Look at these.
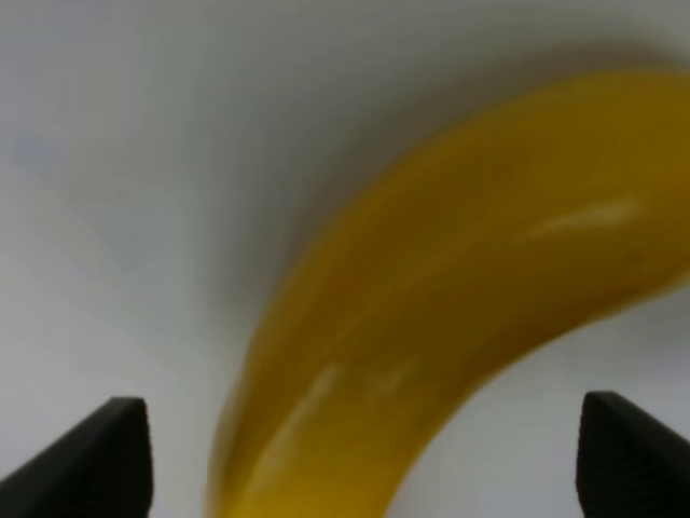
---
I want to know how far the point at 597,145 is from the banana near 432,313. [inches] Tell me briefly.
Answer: Approximately 1.3 inches.
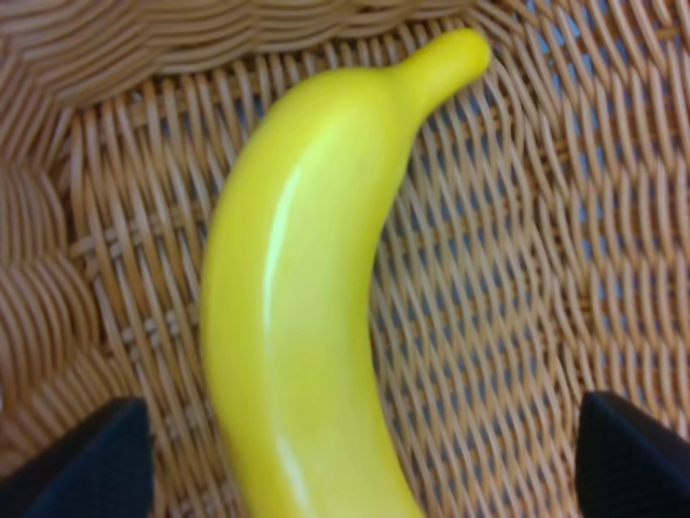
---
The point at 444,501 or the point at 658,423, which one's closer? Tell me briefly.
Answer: the point at 658,423
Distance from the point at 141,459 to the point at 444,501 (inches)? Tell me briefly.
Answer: ~5.2 inches
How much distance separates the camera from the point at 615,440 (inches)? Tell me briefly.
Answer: 4.0 inches from the camera.
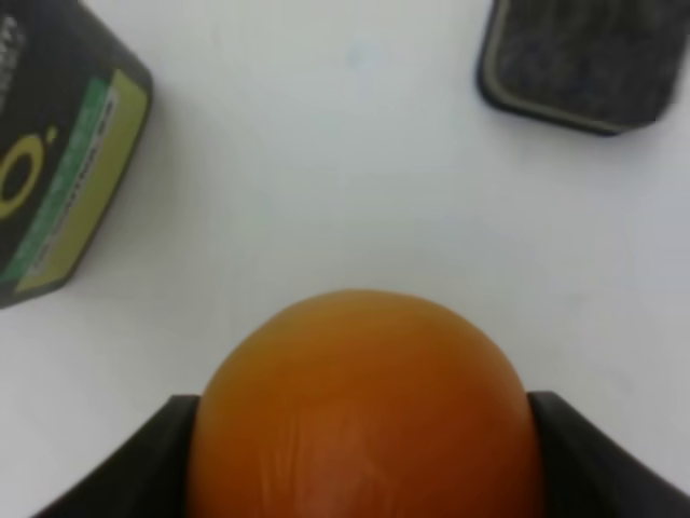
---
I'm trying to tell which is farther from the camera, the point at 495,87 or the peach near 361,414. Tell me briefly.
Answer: I think the point at 495,87.
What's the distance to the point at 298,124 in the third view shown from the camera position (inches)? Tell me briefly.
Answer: Roughly 6.9 inches from the viewpoint.
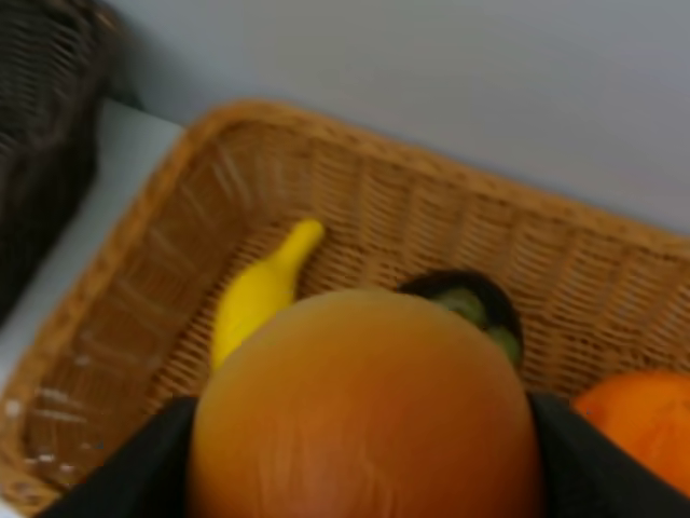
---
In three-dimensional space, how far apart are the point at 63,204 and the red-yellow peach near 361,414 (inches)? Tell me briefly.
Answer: I get 10.8 inches.
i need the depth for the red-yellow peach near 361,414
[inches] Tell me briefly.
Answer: 3.3 inches from the camera.
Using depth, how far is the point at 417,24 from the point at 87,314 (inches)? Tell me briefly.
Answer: Around 6.7 inches, point to point.
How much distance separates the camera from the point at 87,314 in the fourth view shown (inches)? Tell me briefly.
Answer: The camera is 9.9 inches from the point at 87,314 in the fourth view shown.
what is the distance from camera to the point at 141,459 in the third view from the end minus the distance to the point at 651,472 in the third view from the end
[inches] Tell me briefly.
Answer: The gap is 0.9 inches.
